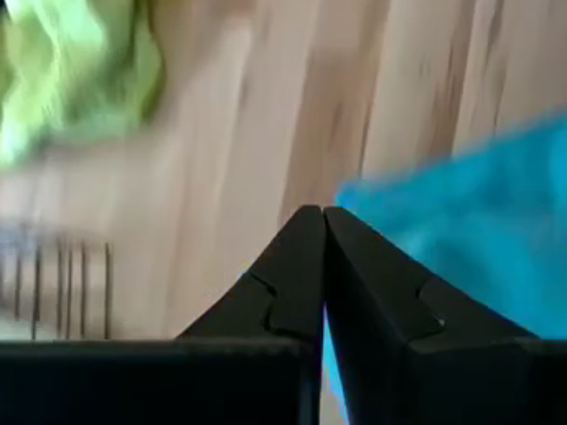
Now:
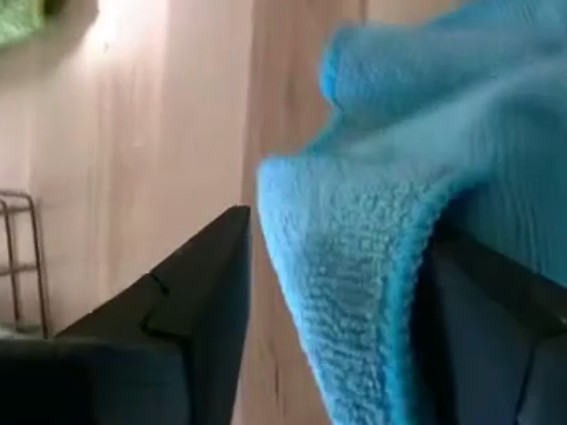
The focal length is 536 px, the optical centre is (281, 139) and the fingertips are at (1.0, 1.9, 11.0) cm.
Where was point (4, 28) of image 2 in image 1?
[109, 124]
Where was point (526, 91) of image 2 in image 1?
[444, 238]
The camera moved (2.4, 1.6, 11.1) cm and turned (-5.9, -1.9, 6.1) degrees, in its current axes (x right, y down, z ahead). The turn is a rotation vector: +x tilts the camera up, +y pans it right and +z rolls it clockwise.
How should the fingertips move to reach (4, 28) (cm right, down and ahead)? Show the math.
Match in image 1: (109, 124)
Lens distortion: small
Without the rotation = (109, 124) rotated by (5.9, 1.9, -6.1) degrees = (124, 86)
Disparity in x = 124 - 4 = 120 px
Pixels from centre = 124 - 281 = -157 px
Depth = (focal length * move right - pixels from centre * move ahead) / disparity = (536 * 2.4 - (-157) * 11.1) / 120 = (1286.4 - (-1742.7)) / 120 = 3029.1 / 120 = 25.2 cm
Right of the camera: about -13.2 cm
Down from the camera: about -5.3 cm
From the fingertips = (right, down, depth) - fingertips = (-13.2, -5.3, 25.2) - (1.0, 1.9, 11.0) = (-14.2, -7.2, 14.2) cm
Is that point where the fingertips would close? no
